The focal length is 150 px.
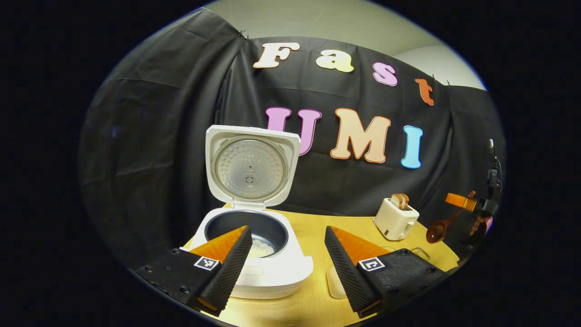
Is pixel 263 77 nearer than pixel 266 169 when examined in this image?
No

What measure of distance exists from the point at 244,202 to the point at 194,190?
43.6 centimetres

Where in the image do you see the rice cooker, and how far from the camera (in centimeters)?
(254,254), 31.1 centimeters

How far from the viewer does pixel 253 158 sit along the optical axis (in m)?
0.34

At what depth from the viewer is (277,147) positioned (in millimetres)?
333

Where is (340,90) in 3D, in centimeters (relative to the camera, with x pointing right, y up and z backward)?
(26.9, 45.8, -64.0)

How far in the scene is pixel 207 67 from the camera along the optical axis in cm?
48.7

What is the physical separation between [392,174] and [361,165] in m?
0.22

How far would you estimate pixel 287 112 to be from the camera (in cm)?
71.9

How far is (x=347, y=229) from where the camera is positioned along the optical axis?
21.80 inches

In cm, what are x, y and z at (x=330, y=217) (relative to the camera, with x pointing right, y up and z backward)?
(20.4, -29.1, -66.7)

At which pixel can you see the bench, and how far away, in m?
(313, 227), 0.572 m

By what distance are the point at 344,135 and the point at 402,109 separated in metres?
0.44

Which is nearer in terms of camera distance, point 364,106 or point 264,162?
point 264,162

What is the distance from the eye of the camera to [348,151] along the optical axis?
0.70 m

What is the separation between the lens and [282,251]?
0.787 feet

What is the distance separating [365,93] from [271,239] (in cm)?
86.2

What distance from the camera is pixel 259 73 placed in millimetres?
701

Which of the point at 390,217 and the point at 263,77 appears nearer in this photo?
the point at 390,217
